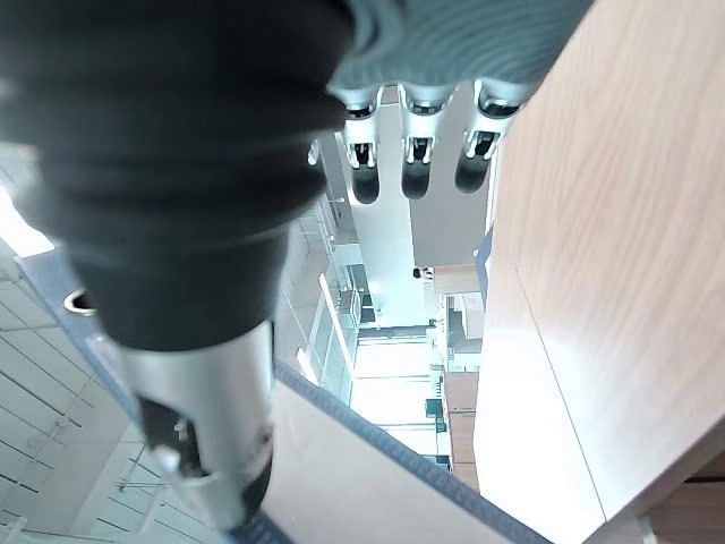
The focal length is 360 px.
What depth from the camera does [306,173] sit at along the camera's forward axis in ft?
0.210

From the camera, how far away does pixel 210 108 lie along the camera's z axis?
0.050 m

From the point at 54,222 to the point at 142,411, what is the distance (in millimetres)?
47

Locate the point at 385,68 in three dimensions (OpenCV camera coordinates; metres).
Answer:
(0.009, -0.049, 0.080)

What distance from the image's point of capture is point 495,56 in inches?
3.09

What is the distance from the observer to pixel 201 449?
0.087 metres

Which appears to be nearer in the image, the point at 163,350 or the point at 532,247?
the point at 163,350

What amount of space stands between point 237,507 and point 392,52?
123 mm

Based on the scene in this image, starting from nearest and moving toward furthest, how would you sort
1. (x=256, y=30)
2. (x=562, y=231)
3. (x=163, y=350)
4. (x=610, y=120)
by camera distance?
(x=256, y=30), (x=163, y=350), (x=610, y=120), (x=562, y=231)

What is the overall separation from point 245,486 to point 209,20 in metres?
0.106

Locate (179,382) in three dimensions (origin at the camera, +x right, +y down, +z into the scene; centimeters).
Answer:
(-3.5, 2.0, 7.6)

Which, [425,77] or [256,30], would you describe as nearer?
[256,30]

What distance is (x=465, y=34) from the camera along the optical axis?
2.83 inches

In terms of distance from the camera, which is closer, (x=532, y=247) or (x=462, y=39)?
(x=462, y=39)

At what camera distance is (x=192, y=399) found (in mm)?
78

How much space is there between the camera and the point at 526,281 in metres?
0.534

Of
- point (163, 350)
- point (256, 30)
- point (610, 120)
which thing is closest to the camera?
point (256, 30)

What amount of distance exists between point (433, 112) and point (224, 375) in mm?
131

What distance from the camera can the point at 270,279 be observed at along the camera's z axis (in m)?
0.073

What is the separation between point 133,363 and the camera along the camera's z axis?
7.4 cm

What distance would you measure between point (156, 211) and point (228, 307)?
2.2 centimetres

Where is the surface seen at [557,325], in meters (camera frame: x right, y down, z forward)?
(0.246, 0.042, 0.416)

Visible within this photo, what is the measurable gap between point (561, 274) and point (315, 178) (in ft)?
1.376
